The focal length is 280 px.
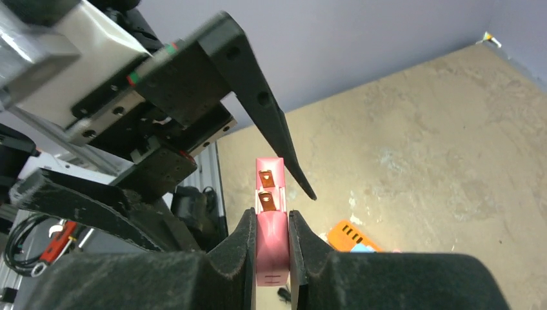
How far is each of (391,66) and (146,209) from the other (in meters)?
0.704

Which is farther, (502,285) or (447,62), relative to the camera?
(447,62)

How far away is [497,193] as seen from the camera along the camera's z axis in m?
0.483

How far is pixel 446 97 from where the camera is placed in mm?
618

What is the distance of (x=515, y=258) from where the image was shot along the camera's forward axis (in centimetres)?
42.6

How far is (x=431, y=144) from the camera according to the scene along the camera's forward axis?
564 mm

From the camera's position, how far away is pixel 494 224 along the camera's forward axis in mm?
459

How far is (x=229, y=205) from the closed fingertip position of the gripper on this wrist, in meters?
0.484

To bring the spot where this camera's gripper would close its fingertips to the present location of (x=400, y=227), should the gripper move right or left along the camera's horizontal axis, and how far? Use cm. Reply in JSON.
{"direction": "right", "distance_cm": 21.9}

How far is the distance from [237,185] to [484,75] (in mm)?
611

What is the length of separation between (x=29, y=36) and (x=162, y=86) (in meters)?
0.057

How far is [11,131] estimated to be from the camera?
1.198 ft

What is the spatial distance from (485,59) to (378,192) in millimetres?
427

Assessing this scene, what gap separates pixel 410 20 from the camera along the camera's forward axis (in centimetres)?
63.1

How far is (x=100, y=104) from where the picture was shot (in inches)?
5.69

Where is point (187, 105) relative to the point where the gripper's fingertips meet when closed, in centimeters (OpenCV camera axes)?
(-5.2, -5.7, 1.6)

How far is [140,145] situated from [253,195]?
0.437m

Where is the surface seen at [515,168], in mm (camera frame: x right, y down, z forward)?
(425, 18, 497)

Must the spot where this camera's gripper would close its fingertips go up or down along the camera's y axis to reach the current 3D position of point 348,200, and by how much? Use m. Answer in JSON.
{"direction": "down", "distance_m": 0.055}

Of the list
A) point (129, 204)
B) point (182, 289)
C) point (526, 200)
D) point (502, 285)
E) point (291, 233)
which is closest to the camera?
point (182, 289)

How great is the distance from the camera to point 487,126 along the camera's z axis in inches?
21.84

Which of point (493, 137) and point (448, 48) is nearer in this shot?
point (493, 137)

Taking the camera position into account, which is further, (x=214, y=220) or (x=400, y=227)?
(x=214, y=220)

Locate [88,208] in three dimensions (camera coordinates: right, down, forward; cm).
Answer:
(-10.6, 2.8, 15.4)

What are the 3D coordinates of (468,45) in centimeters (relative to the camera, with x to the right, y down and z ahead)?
(49.1, -29.3, 71.6)

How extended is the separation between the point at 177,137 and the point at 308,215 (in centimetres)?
39.5

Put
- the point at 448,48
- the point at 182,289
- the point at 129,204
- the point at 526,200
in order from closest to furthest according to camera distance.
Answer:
the point at 182,289
the point at 129,204
the point at 526,200
the point at 448,48
